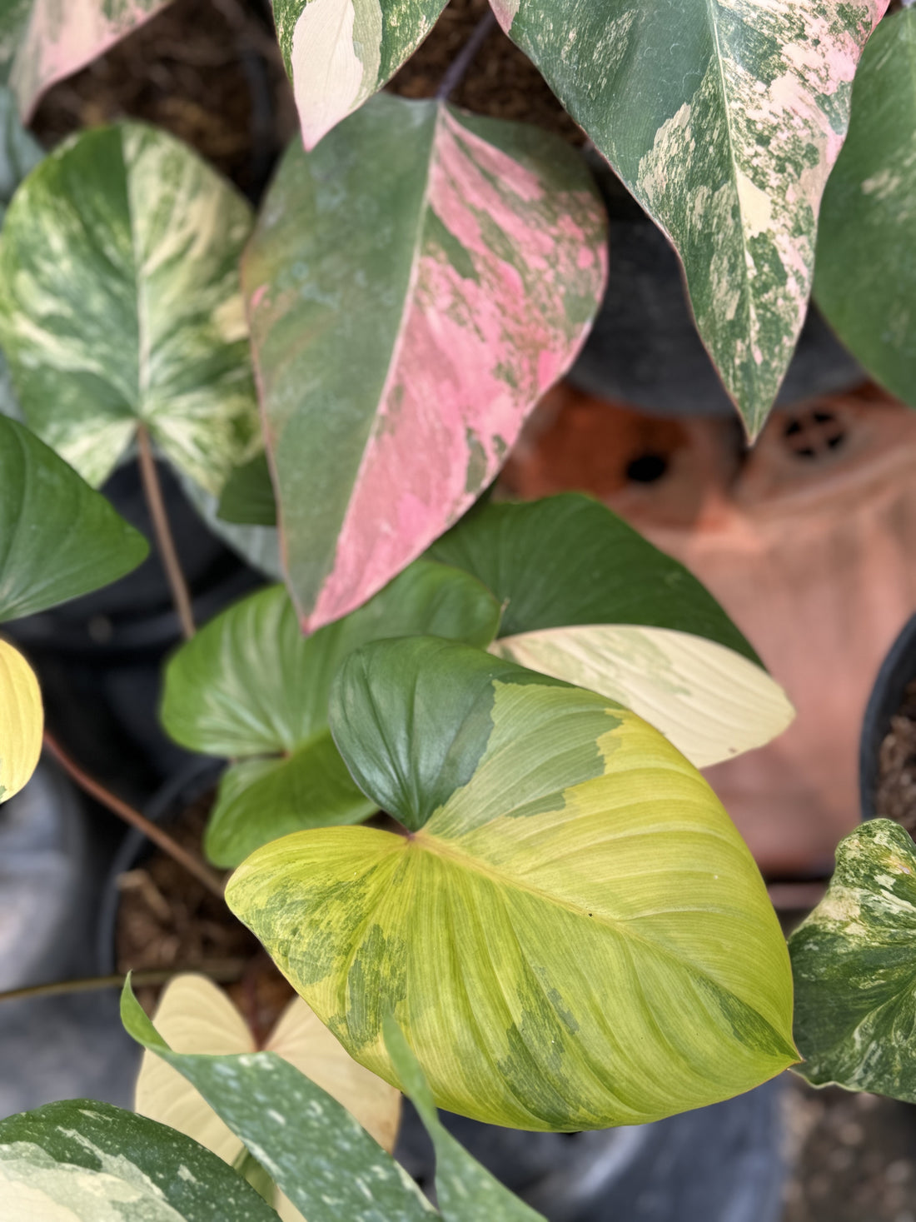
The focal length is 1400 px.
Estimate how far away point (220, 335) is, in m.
0.52
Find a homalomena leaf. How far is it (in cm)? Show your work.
Location: (525, 902)
Endpoints: (335, 735), (774, 1073)
Size in pixels = √((774 - 335)² + (1073 - 735)²) = 554 px
Real size ≈ 15.1 cm
Depth = focal length × real size / size in pixels = 1400 × 15.1 / 554 = 38.2 cm
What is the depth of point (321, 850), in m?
0.40
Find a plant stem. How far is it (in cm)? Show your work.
Location: (164, 531)
Endpoints: (139, 424), (188, 639)
Size in pixels = √((188 - 139)² + (639 - 424)²) = 221 px
Real size ≈ 8.5 cm
Depth = focal length × real size / size in pixels = 1400 × 8.5 / 221 = 53.8 cm
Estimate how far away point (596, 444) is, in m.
0.71
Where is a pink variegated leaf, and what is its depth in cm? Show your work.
Location: (408, 329)
Endpoints: (309, 630), (478, 120)
Size in pixels = √((478 - 309)² + (630 - 120)²) = 537 px
Real size ≈ 17.4 cm
Depth = focal length × real size / size in pixels = 1400 × 17.4 / 537 = 45.4 cm
